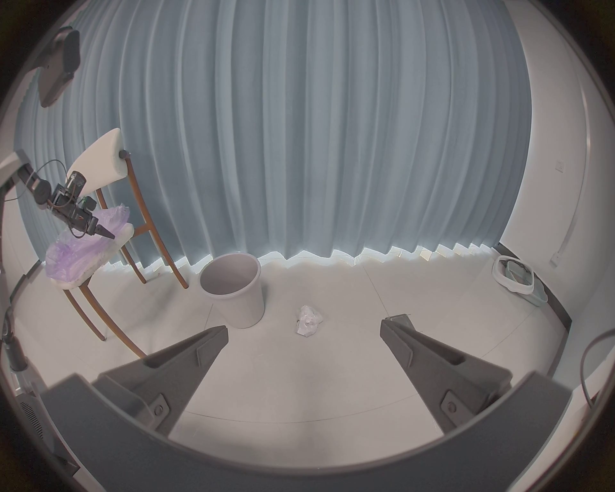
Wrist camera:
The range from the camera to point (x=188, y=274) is 83 cm.
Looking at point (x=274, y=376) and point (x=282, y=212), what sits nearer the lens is point (x=274, y=376).
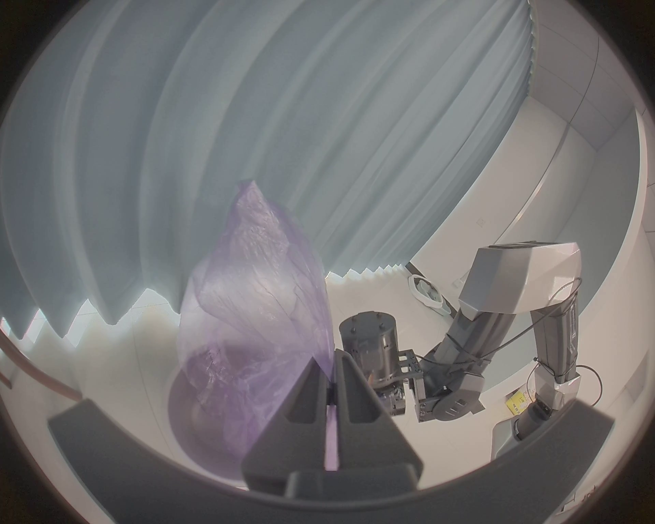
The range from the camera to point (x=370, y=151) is 45 cm.
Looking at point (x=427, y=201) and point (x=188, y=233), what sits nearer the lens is point (x=188, y=233).
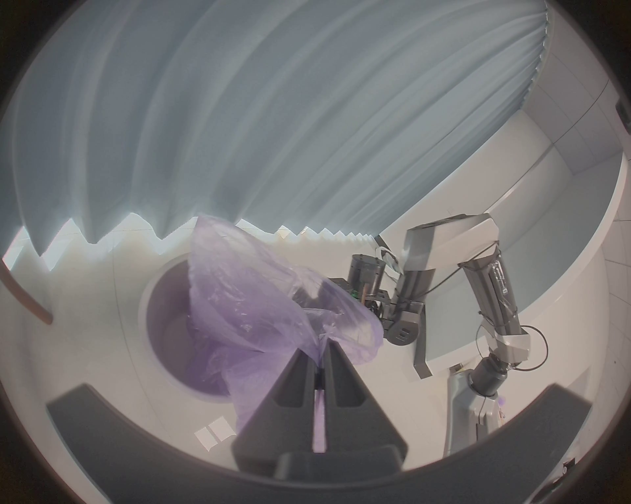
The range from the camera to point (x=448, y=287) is 170 cm.
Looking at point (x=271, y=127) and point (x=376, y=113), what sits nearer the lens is point (x=271, y=127).
